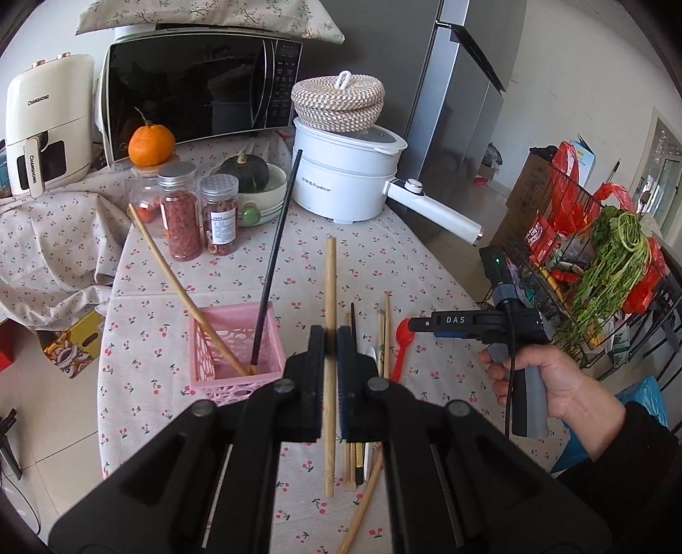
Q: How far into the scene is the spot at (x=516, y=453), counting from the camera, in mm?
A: 41 millimetres.
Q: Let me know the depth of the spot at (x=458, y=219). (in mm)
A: 439 millimetres.
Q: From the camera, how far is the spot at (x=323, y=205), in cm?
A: 50.0 centimetres.
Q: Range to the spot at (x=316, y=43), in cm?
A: 60.9 centimetres.
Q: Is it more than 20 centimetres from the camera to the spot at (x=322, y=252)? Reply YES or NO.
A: YES.
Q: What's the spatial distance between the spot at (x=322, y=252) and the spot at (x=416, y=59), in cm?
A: 53.2 centimetres.
